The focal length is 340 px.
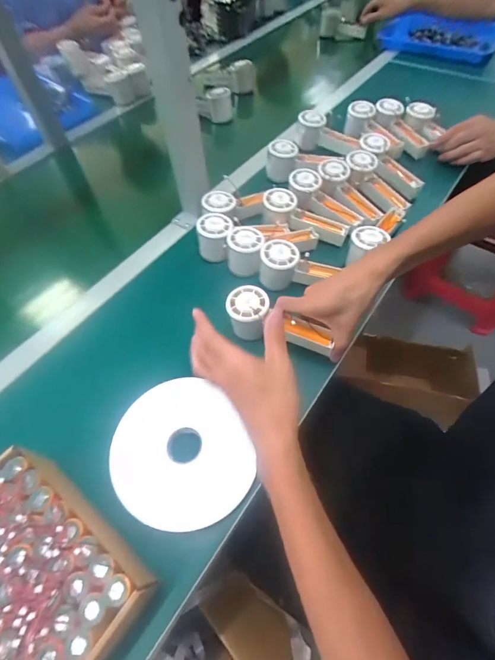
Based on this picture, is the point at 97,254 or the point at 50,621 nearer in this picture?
the point at 50,621

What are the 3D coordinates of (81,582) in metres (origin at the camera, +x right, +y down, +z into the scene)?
(-0.140, 0.212, 0.285)

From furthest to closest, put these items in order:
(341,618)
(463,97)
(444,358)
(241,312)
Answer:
(444,358) > (463,97) > (241,312) > (341,618)

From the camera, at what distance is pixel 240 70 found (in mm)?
868

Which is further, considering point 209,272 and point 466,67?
point 466,67

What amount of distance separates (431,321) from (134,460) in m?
1.250

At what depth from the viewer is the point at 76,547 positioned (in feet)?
0.966

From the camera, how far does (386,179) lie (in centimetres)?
61.5

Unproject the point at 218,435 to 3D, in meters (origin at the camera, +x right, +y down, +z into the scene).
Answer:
(-0.034, 0.123, 0.395)

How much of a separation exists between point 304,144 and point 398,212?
27.1 centimetres

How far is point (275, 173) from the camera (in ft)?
2.221

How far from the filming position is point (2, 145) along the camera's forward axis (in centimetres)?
76.8

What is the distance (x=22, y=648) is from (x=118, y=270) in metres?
0.518

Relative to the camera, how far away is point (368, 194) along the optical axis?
23.87 inches

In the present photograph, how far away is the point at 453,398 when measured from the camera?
2.896 feet

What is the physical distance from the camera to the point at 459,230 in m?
0.371

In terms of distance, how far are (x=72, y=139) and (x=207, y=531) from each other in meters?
1.120

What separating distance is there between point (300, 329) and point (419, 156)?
507 mm

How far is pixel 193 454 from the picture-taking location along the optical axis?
39.0 centimetres

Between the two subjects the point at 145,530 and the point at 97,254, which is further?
the point at 97,254

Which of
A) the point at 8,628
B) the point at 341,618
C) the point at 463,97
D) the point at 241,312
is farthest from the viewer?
the point at 463,97

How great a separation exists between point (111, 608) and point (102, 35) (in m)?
1.312

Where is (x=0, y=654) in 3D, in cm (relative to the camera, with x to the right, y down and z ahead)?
(-18.7, 24.7, 25.8)
